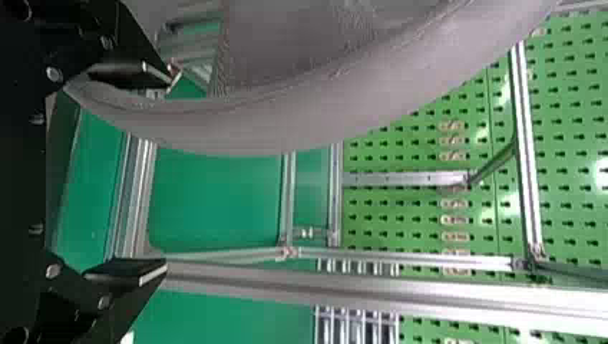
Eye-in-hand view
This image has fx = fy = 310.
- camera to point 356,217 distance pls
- 40.1 inches
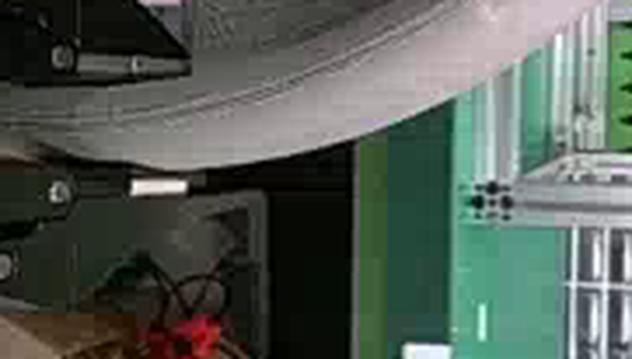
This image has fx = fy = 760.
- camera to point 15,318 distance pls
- 33.2 inches
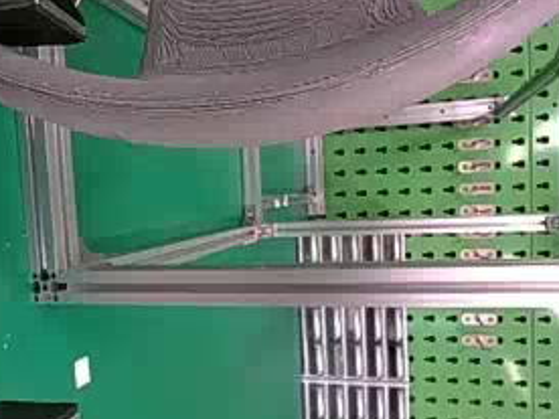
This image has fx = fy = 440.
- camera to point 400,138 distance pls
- 39.7 inches
